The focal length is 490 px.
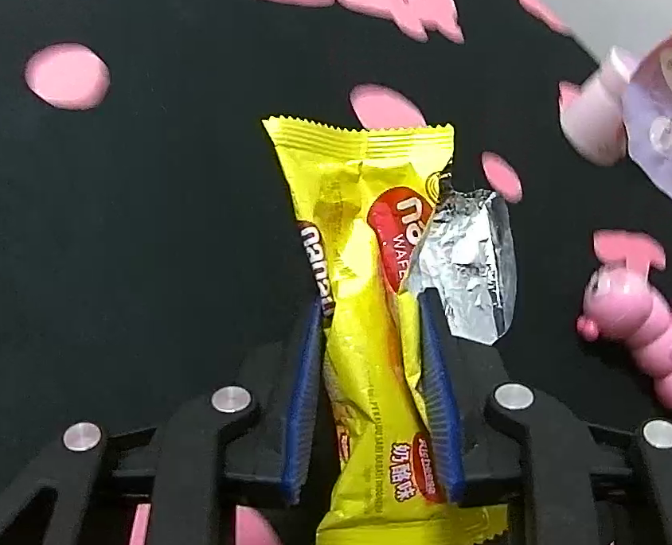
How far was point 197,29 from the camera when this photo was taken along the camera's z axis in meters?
0.235

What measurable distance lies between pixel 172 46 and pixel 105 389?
6.82 inches

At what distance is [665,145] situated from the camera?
16.1 cm

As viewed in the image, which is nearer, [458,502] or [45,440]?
[458,502]

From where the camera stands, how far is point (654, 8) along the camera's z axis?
0.680 meters

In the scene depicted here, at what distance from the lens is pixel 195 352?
15.5 cm

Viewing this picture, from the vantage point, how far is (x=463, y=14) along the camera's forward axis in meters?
0.351

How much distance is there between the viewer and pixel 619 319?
0.634 feet

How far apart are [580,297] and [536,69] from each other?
216 mm

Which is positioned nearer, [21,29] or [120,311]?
[120,311]

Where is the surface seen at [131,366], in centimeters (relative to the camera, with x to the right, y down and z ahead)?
(-6.5, 3.2, 14.5)

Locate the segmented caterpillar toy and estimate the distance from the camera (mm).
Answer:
[666,360], 190 mm

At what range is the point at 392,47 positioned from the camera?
0.938ft

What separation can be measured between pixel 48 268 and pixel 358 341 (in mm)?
113

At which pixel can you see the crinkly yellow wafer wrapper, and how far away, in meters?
(372, 320), 0.112 meters

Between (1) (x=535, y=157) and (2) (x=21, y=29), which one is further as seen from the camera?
(1) (x=535, y=157)

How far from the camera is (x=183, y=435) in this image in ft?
0.244

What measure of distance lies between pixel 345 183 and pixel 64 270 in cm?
10.3

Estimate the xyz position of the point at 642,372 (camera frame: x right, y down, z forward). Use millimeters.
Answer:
(154, 58, 212)
